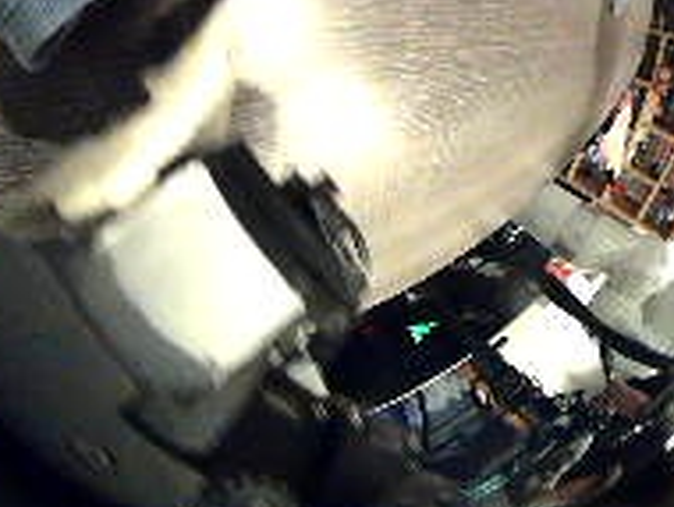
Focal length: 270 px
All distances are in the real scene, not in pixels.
The segment joining point (321, 62) and point (555, 189) has a length of 47 centimetres.
The distance between the camera and point (321, 97) comes out to 7 centimetres.
The Euclidean distance from point (441, 140) to point (321, 97) measures 7 centimetres.
Comparing point (321, 62) with point (526, 164), the nearer to the camera is point (321, 62).
